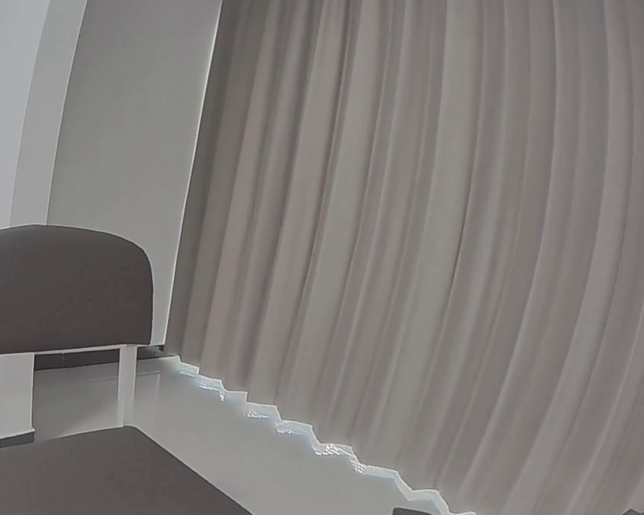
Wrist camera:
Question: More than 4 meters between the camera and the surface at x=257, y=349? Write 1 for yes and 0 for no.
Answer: 0

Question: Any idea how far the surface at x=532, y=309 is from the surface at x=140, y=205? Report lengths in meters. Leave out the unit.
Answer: 1.92

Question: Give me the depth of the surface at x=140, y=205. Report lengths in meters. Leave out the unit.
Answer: 2.03

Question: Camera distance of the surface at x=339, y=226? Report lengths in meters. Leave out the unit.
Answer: 1.81

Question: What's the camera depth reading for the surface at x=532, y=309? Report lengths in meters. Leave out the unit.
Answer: 1.35

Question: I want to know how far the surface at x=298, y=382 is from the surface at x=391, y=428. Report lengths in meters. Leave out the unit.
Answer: 0.49

